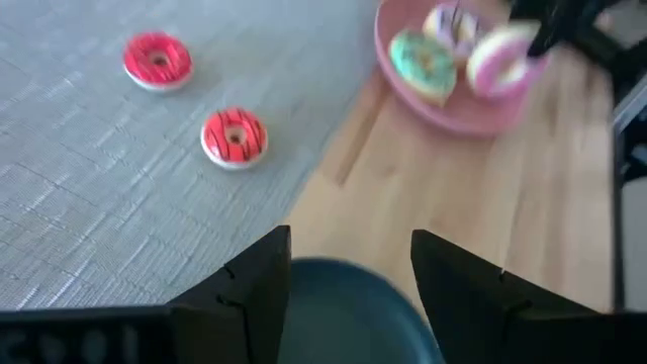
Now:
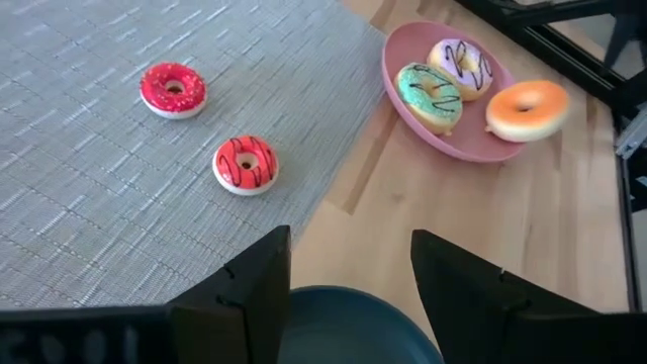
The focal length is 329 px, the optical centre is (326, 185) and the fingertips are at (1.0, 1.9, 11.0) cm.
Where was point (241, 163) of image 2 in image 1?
[229, 137]
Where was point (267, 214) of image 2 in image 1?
[257, 187]
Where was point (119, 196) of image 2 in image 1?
[108, 171]
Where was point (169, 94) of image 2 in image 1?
[153, 66]
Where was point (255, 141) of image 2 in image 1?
[243, 114]
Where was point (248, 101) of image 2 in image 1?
[235, 73]
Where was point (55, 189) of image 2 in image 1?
[42, 165]
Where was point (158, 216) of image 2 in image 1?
[148, 191]
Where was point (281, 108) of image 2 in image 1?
[270, 80]
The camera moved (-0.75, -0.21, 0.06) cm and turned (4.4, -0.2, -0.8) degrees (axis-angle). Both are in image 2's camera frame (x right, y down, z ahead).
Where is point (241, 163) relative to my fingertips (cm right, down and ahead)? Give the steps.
In image 1: (229, 137)
Lens distortion: small
Corrected for the turn = (229, 137) rotated by (-4.4, 0.2, 0.8) degrees = (232, 161)
Shift in x = 232 − 241 = -9 px, too small to triangulate
Depth by eye ≈ 26.6 cm
Right of the camera = (x − centre x) × depth / focal length = (241 − 326) × 26.6 / 329 = -6.9 cm
Down from the camera = (y − centre y) × depth / focal length = (163 − 185) × 26.6 / 329 = -1.8 cm
Offset = (right, down, depth) − fingertips = (-6.9, -1.8, 26.6) − (1.0, 1.9, 11.0) = (-7.9, -3.7, 15.6) cm
Between the fingers? no
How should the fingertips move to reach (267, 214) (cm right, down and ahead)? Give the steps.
In image 1: (257, 187)
Lens distortion: small
Corrected for the turn = (257, 187) rotated by (-4.4, 0.2, 0.8) degrees = (258, 211)
Shift in x = 258 − 267 = -9 px, too small to triangulate
Depth by eye ≈ 26.7 cm
Right of the camera = (x − centre x) × depth / focal length = (267 − 326) × 26.7 / 329 = -4.8 cm
Down from the camera = (y − centre y) × depth / focal length = (214 − 185) × 26.7 / 329 = 2.4 cm
Offset = (right, down, depth) − fingertips = (-4.8, 2.4, 26.7) − (1.0, 1.9, 11.0) = (-5.8, 0.5, 15.7) cm
Between the fingers? no
